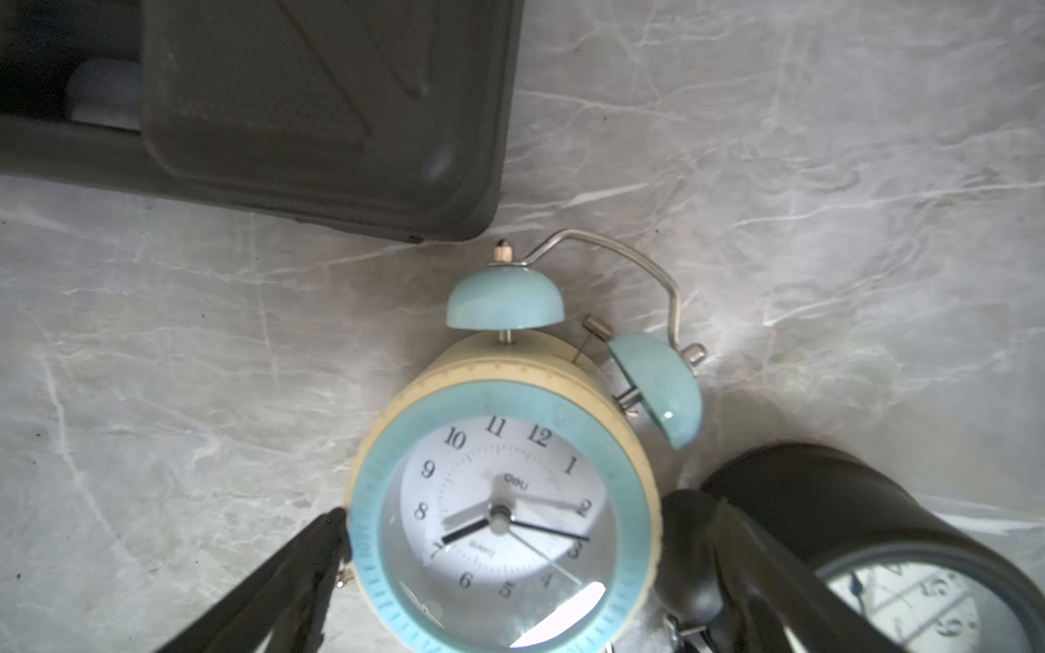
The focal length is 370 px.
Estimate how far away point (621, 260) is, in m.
0.136
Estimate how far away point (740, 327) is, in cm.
13.7
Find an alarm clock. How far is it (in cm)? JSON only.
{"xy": [502, 499], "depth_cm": 10.1}
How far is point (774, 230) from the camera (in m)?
0.134
